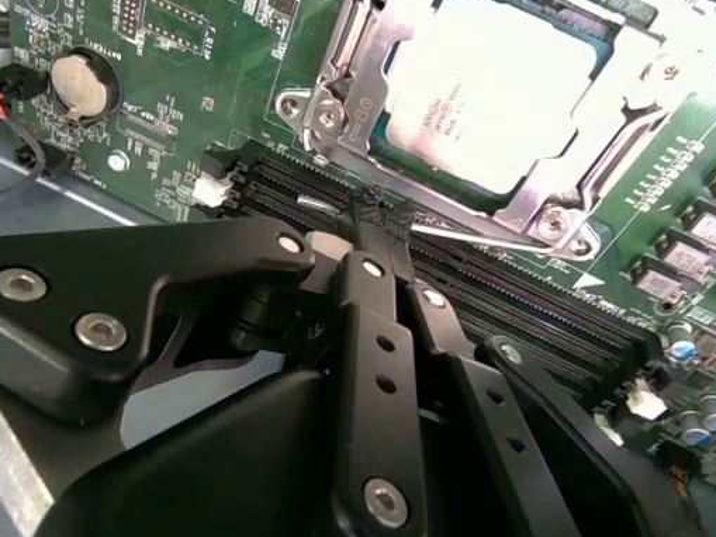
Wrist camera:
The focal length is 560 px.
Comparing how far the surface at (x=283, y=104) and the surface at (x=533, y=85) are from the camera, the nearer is the surface at (x=533, y=85).
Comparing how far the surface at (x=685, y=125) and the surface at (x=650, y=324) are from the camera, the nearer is the surface at (x=685, y=125).
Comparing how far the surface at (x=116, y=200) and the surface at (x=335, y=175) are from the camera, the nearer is the surface at (x=335, y=175).
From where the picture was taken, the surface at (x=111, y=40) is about 16.5 centimeters away.
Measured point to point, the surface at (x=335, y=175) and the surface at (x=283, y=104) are 2.6 centimeters apart.
